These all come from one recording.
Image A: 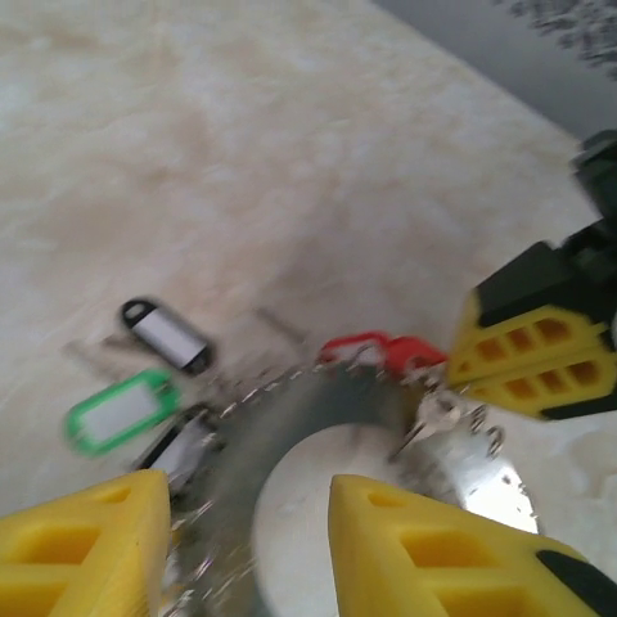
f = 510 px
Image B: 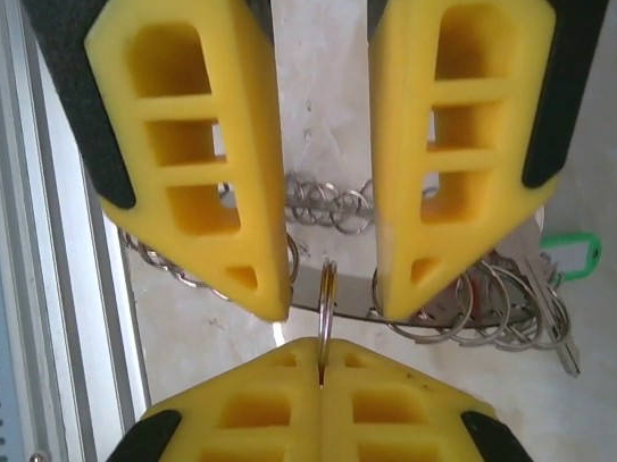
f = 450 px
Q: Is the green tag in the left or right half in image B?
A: Right.
